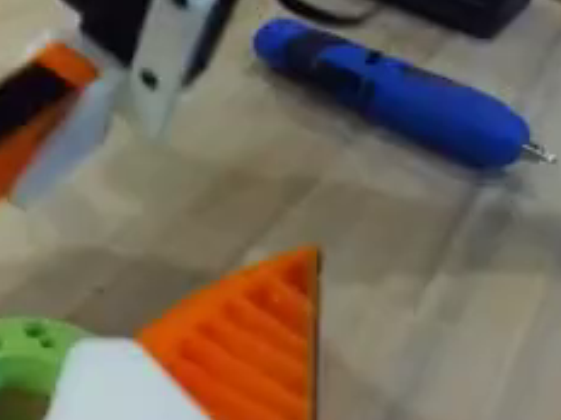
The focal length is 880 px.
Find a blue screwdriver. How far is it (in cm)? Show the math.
Pixel: (424, 107)
Edges: (260, 31), (548, 162)
Span in pixels = √((548 − 260)² + (162 − 31)²) = 316 px
Real span ≈ 22.2 cm
Depth = focal length × real span / span in pixels = 880 × 22.2 / 316 = 61.8 cm
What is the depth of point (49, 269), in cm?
42.3
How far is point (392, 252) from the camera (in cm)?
49.1
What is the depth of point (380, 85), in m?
0.588
